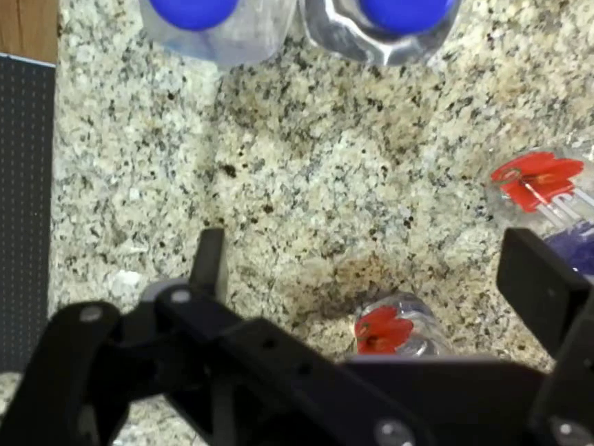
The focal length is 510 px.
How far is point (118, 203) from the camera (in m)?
0.39
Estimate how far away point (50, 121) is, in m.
1.27
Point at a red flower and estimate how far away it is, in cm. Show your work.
Pixel: (533, 176)
Endpoints: (507, 194), (568, 159)
Size in pixels = √((568 - 507)² + (194 - 159)²) = 70 px
Physical size ≈ 4.4 cm
Depth = focal length × physical size / size in pixels = 510 × 4.4 / 70 = 32.1 cm
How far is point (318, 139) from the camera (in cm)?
36.2
